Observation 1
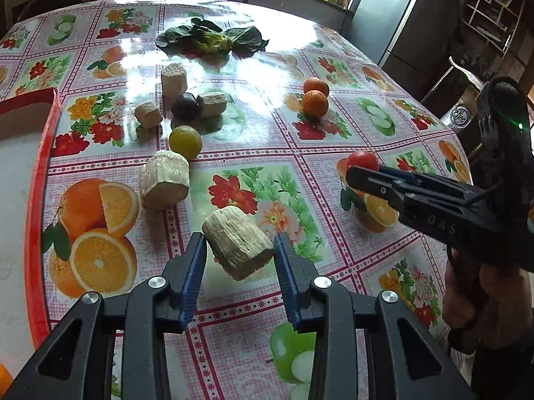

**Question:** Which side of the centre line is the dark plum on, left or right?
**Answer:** Left.

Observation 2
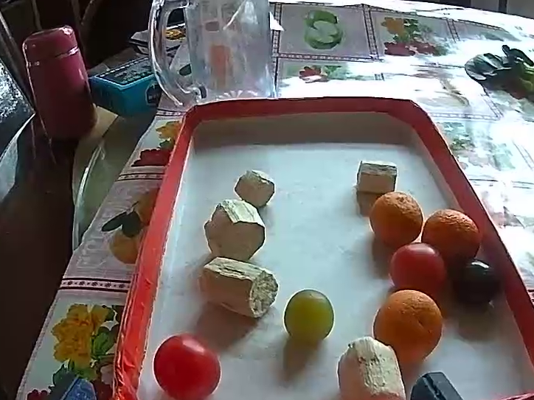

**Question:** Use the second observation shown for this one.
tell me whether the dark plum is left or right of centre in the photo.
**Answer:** Right.

